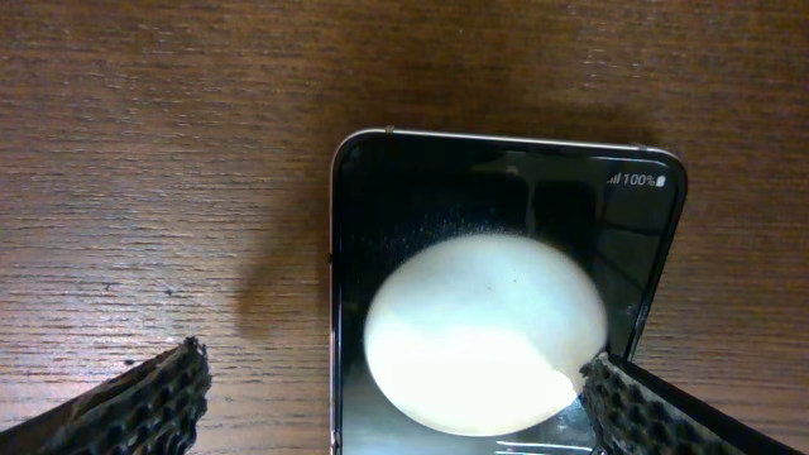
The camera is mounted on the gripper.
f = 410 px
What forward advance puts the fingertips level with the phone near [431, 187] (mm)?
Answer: 10 mm
